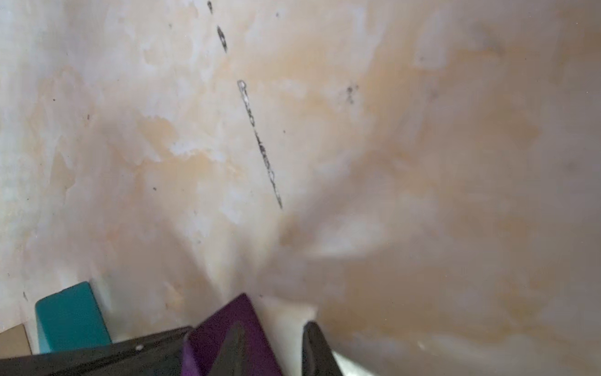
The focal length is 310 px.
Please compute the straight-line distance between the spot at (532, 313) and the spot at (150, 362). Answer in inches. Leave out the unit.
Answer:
4.4
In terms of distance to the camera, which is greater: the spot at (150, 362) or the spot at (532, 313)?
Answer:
spot at (150, 362)
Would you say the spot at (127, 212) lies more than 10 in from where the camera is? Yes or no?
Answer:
No
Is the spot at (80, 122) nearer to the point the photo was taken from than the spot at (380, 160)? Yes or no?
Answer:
No
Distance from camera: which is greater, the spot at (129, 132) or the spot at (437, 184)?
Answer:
spot at (129, 132)
